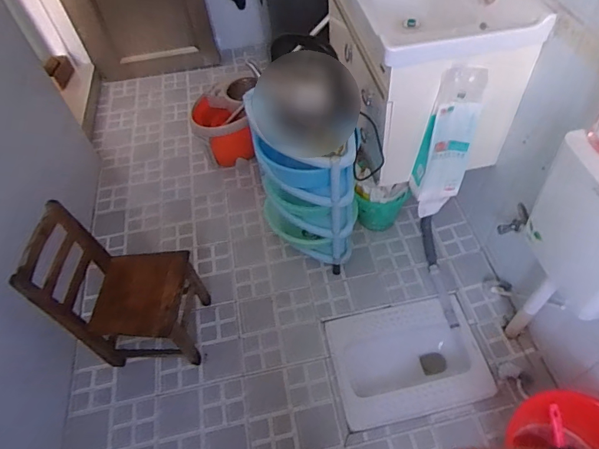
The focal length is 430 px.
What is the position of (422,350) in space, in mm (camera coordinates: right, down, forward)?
(471, 484, 1603)

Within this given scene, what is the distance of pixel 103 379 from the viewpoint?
5.033 ft

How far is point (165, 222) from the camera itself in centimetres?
193.3

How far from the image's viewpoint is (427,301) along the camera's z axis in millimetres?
1615

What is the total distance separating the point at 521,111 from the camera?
1316 mm

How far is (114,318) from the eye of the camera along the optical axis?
1413 mm

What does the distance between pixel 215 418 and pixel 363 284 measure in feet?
2.34

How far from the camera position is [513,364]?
1425 millimetres

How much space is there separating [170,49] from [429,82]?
1.82 metres

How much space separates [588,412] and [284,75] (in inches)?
46.01

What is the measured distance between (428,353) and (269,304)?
638 mm

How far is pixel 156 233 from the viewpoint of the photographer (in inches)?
74.82

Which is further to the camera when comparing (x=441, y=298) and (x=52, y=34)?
(x=52, y=34)

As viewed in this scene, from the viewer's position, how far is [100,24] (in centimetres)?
232.1

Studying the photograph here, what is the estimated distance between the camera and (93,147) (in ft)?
7.45

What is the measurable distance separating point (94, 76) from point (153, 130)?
1.819ft

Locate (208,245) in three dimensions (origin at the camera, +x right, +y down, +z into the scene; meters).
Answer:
(-0.378, 0.088, 1.810)

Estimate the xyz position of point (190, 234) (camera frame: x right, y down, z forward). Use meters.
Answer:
(-0.468, 0.045, 1.880)

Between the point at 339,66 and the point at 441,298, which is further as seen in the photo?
the point at 441,298

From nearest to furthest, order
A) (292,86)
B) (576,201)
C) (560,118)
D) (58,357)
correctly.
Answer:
(576,201) → (292,86) → (560,118) → (58,357)

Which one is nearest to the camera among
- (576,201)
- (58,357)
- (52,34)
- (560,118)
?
(576,201)

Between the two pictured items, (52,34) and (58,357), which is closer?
(58,357)

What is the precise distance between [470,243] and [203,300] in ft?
3.70
